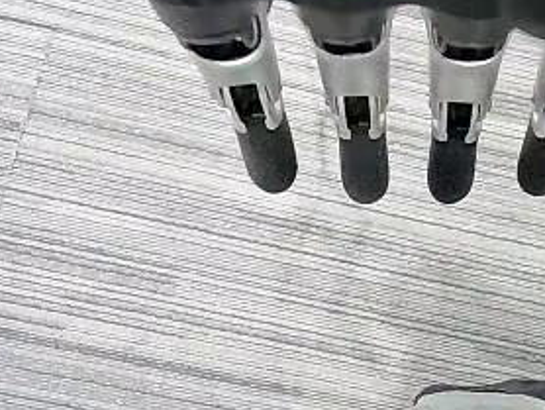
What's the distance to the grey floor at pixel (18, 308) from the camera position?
About 26.5 inches
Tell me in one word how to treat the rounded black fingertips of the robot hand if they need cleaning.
Gently
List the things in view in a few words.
Robot fingers, striped carpet, partly visible grey object
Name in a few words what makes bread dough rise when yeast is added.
Carbon dioxide gas bubbles
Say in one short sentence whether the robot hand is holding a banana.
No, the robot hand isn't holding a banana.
